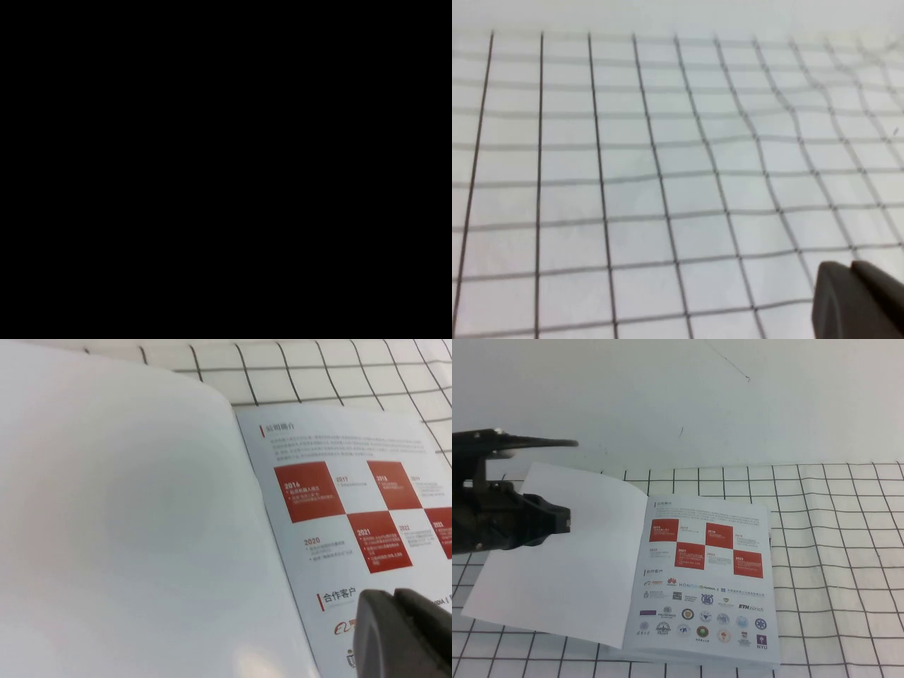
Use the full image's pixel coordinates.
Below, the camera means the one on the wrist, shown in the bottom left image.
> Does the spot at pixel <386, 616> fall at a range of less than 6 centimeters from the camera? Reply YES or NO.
NO.
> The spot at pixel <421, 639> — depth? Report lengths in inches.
3.4 inches.
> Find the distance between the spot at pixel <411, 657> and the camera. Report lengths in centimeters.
7.9 centimeters.
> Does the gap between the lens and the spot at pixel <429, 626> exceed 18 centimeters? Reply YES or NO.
NO.
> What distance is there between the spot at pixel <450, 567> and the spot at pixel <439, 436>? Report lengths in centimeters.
17.9 centimeters.
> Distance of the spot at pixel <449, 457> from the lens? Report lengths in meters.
0.472 meters.
